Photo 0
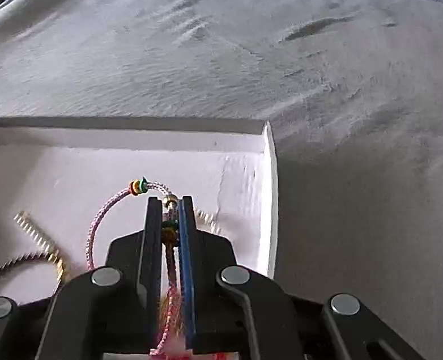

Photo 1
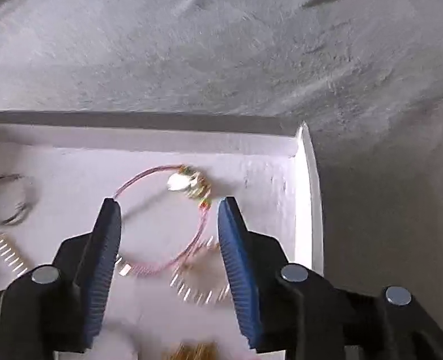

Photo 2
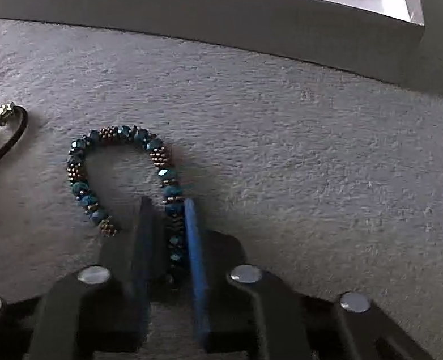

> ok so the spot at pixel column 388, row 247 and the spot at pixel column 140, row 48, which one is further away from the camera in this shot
The spot at pixel column 140, row 48 is the more distant one.
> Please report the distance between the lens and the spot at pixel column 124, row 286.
It's 0.078 m away.
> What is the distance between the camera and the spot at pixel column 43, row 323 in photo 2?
Roughly 0.060 m from the viewpoint.
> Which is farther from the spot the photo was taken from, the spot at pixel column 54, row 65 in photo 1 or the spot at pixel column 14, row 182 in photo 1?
The spot at pixel column 54, row 65 in photo 1, it's more distant.
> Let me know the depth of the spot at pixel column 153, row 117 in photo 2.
The spot at pixel column 153, row 117 in photo 2 sits about 0.146 m away.
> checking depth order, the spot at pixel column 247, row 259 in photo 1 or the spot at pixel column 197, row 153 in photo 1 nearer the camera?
The spot at pixel column 247, row 259 in photo 1, it seems.
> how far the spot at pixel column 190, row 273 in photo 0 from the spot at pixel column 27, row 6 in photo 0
They're about 0.716 m apart.
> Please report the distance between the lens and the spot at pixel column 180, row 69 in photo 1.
The camera is 0.307 m from the spot at pixel column 180, row 69 in photo 1.
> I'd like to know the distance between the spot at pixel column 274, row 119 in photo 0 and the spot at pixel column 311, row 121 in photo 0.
About 0.036 m.
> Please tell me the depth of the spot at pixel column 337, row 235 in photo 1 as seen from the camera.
It's 0.207 m away.
